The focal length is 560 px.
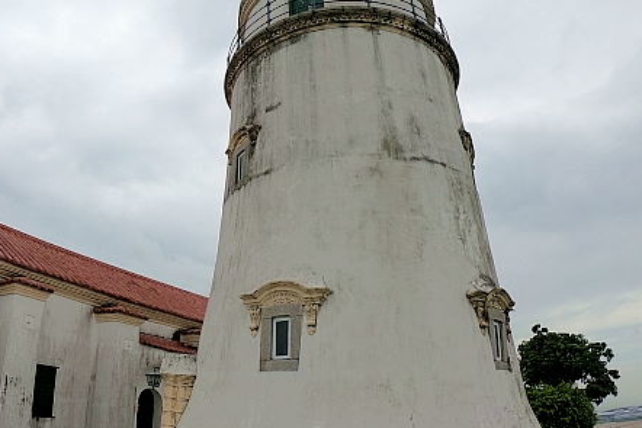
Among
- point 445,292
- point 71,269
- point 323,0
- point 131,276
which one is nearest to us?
point 445,292

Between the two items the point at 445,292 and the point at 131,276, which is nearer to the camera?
the point at 445,292

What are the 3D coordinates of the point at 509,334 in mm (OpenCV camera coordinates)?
(3065, 2044, 10009)

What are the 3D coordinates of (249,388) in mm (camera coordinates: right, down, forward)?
(-1156, 2766, 8712)

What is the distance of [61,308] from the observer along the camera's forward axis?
1479 cm

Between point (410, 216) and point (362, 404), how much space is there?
3.08 meters

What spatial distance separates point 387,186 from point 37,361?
1036cm

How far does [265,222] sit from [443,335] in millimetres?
3441

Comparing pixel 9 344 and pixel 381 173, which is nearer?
pixel 381 173

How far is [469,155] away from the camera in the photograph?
1140cm

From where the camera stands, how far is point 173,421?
11.9m

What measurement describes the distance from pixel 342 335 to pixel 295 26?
597 cm

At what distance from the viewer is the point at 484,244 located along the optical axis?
409 inches

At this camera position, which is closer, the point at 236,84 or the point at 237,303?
the point at 237,303

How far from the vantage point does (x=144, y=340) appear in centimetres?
1609

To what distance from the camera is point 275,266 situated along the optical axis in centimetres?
930

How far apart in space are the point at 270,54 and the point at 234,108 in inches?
54.3

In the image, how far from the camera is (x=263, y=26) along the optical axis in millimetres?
11748

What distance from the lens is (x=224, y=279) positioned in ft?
33.6

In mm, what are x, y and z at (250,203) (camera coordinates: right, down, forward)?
(-1328, -183, 10294)

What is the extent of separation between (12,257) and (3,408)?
4.16 meters

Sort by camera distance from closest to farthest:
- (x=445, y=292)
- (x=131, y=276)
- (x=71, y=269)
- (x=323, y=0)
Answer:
(x=445, y=292)
(x=323, y=0)
(x=71, y=269)
(x=131, y=276)

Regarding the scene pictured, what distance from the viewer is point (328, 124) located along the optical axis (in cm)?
1011
